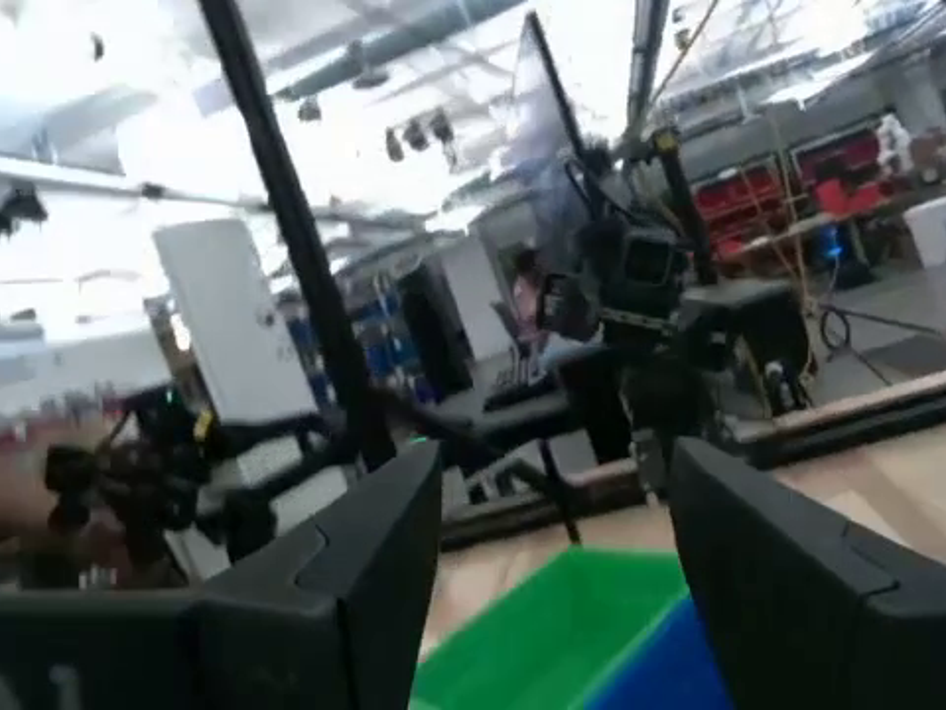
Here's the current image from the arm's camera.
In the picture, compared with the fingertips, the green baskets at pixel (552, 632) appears lower.
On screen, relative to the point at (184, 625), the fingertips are higher.
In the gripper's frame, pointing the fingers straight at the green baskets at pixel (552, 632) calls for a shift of 24 millimetres to the right and 245 millimetres down.
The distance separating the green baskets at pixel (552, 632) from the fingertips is 329 millimetres.
